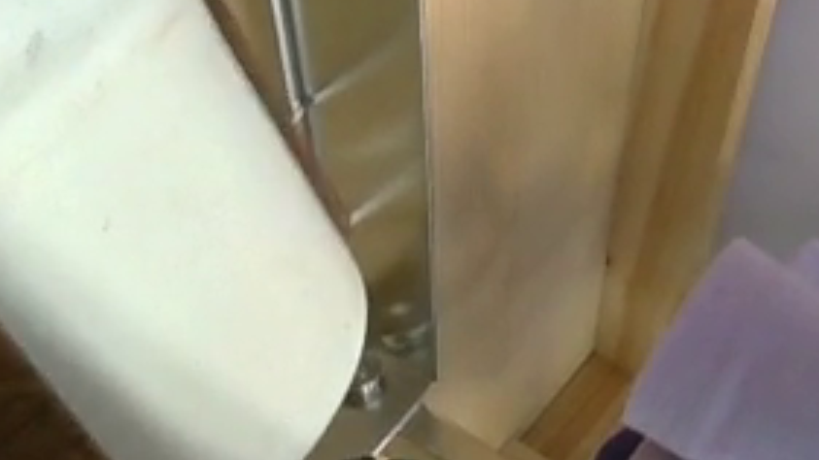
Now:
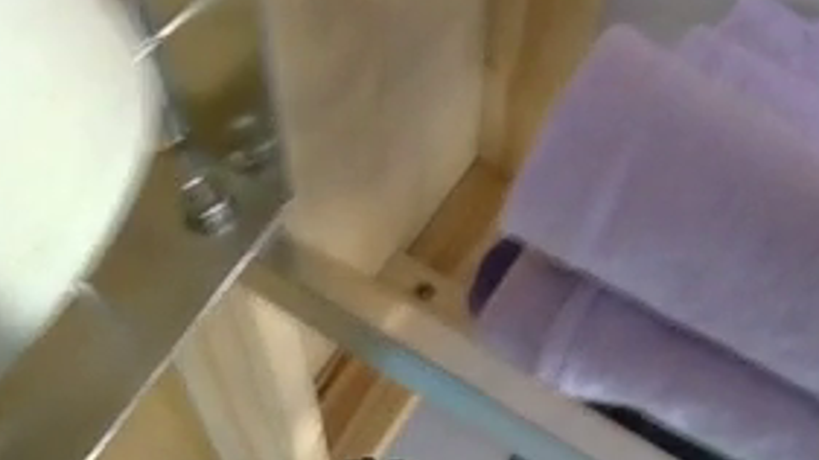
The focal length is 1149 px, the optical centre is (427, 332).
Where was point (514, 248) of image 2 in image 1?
[633, 440]
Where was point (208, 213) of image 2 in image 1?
[361, 390]
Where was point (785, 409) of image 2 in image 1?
out of view
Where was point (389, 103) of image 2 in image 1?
[514, 296]
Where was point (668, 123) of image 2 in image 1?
[785, 330]
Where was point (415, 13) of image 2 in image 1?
[544, 215]
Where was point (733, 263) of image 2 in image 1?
out of view
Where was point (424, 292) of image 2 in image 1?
out of view
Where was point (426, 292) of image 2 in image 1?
out of view
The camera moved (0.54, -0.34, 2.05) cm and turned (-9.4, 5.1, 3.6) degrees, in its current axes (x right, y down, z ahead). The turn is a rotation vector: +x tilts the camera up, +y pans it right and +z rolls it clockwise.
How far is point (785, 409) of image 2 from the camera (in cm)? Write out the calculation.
Match in image 1: out of view, so can't triangulate
Estimated depth ≈ 26.9 cm
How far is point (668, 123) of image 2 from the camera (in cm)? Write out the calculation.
Match in image 1: (785, 330)
Lens distortion: small
With the camera's turn undone = (785, 330) rotated by (9.4, -5.1, -3.6) degrees = (673, 123)
Shift in x = 673 - 668 = 5 px, too small to triangulate
Estimated depth ≈ 25.7 cm
